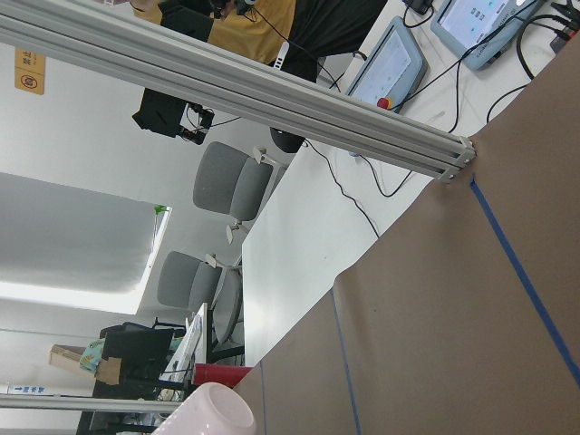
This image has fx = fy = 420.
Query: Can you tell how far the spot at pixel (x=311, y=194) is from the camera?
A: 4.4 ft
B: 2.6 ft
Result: A
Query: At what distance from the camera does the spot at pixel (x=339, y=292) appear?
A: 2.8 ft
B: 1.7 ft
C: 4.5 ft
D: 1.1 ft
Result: A
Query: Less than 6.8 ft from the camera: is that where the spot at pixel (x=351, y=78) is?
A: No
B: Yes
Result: B
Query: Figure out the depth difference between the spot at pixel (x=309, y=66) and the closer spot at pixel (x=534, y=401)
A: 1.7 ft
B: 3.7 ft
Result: B
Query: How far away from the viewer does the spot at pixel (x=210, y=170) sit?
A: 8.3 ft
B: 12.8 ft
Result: A
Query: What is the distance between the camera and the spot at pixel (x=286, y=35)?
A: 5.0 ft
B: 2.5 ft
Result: A
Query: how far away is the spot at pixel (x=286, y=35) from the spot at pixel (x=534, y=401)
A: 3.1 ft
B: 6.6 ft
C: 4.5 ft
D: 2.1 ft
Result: C
